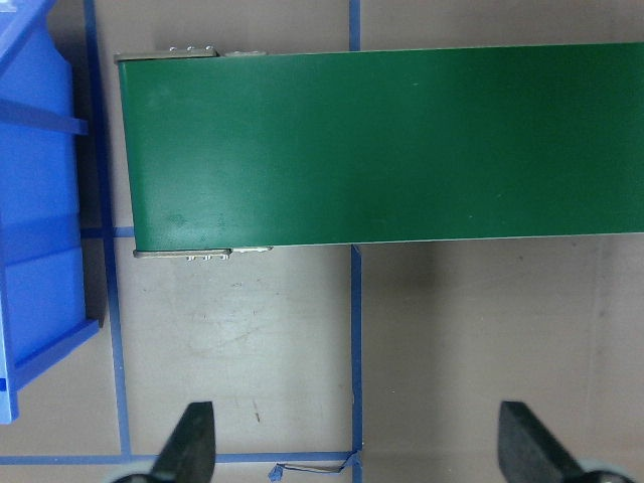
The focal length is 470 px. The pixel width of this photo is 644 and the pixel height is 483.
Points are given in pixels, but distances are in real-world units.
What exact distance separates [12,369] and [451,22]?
1.480 feet

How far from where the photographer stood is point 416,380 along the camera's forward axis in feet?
1.54

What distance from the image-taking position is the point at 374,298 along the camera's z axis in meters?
0.46

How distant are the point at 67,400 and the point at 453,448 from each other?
0.40 meters

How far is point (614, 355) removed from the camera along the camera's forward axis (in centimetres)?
46.8

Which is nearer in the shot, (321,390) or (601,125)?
(601,125)

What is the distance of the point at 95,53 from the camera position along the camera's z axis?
42.3 centimetres

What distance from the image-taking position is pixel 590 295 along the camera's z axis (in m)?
0.46

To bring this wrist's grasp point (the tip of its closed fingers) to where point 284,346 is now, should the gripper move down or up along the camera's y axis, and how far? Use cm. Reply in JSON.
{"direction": "down", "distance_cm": 4.5}

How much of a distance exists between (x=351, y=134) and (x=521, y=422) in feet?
0.91

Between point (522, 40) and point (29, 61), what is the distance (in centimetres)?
41.2

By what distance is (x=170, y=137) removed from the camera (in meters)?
0.37

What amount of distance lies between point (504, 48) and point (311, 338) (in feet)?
1.00

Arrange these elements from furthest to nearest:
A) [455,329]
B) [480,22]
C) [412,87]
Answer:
[455,329] > [480,22] > [412,87]

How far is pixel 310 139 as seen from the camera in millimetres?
368

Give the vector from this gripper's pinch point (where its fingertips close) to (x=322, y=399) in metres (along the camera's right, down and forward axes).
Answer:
(-0.015, 0.101, 0.313)

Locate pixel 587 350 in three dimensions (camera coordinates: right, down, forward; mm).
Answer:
(263, 108, 467)

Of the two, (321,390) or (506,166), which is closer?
(506,166)

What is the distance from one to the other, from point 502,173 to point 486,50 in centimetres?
9.5

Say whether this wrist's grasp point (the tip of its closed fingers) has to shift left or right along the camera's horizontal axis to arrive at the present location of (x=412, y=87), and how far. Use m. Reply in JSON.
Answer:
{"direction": "right", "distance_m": 0.056}

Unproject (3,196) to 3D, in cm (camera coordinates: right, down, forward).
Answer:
(-22.6, -3.3, 32.7)

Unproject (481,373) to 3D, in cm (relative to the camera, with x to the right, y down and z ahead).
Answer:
(15.8, 13.1, 47.0)

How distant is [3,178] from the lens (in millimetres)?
326

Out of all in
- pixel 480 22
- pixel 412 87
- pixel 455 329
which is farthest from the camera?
pixel 455 329

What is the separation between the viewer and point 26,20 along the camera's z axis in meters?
0.34

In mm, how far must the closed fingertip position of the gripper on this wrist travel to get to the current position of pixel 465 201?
254

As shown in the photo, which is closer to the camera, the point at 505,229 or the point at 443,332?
the point at 505,229
